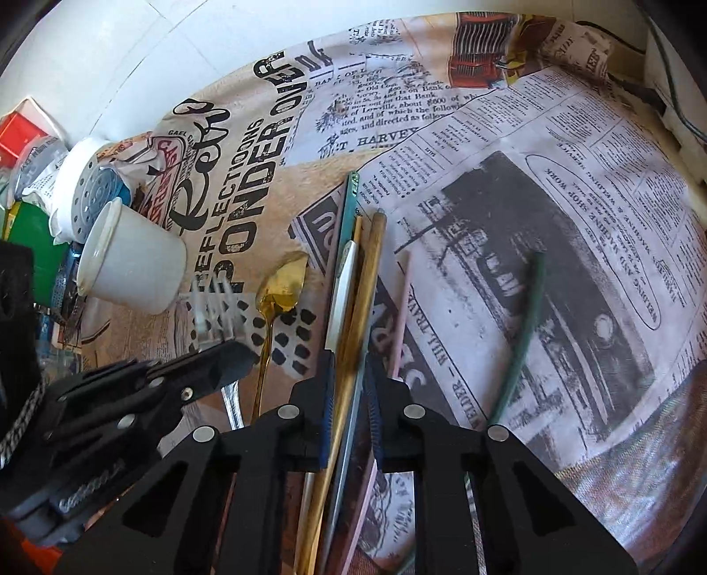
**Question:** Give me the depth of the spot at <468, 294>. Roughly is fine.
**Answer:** 12 centimeters

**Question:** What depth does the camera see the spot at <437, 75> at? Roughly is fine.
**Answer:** 18 centimeters

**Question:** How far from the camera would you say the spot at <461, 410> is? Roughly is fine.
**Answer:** 11 centimeters

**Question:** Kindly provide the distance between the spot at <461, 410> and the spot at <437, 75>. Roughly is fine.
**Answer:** 27 centimeters

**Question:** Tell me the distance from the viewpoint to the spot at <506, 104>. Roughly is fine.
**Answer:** 15 centimeters

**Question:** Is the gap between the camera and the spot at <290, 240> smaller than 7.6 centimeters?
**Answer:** no

